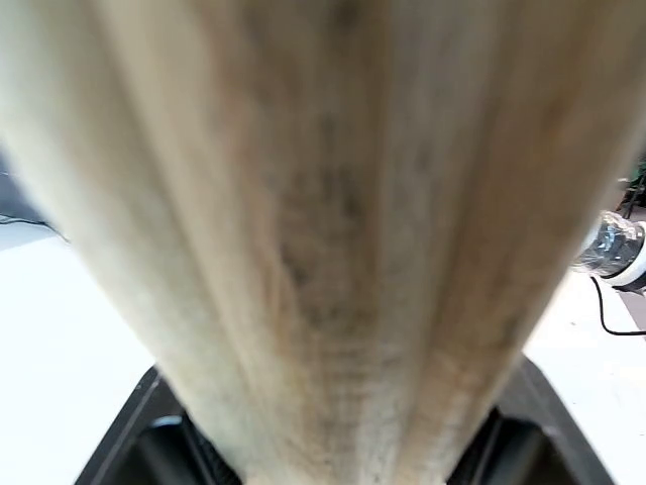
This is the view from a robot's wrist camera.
Between the held leg at (323, 231) and pixel (55, 323), the one that comes first in depth is the held leg at (323, 231).
Between pixel (44, 248) and pixel (295, 387), the one that comes first in depth is pixel (295, 387).
The photo places pixel (357, 273) at a depth of 4.6 centimeters.
